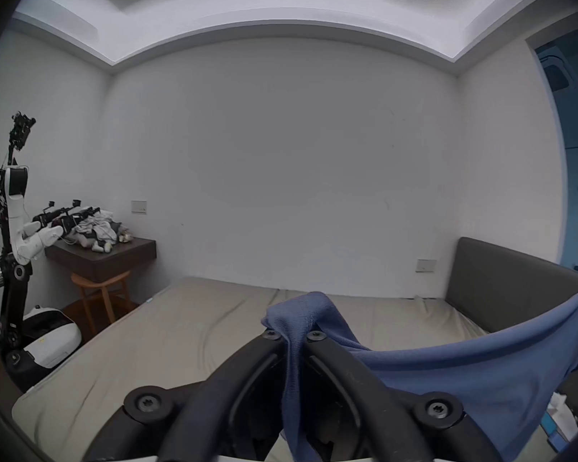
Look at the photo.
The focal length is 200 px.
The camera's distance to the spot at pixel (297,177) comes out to 1.22m.
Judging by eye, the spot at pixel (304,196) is 1.24m from the camera.
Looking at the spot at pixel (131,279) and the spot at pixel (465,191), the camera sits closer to the spot at pixel (465,191).
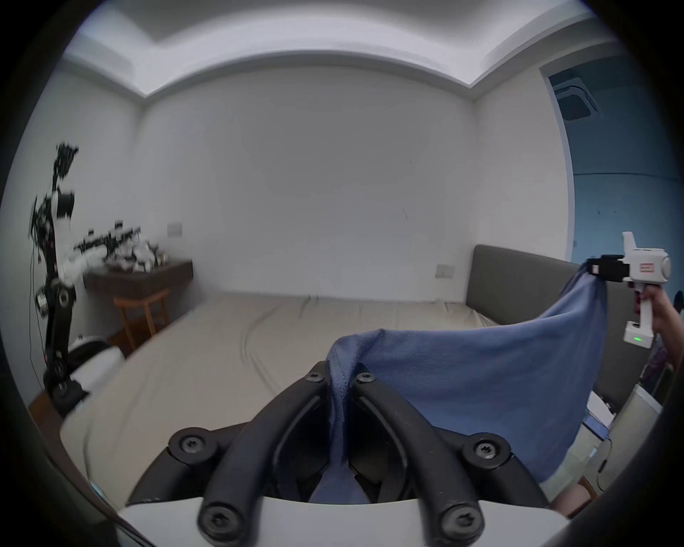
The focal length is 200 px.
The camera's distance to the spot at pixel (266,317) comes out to 1.07m.
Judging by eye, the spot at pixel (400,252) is 1.42m from the camera.
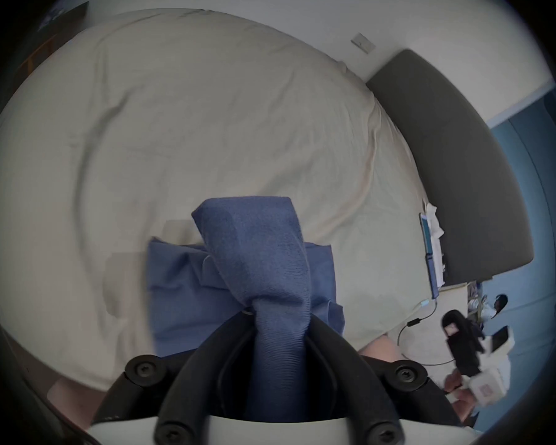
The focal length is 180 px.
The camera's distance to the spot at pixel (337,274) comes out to 0.26m.
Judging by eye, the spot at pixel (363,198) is 0.36m from the camera.
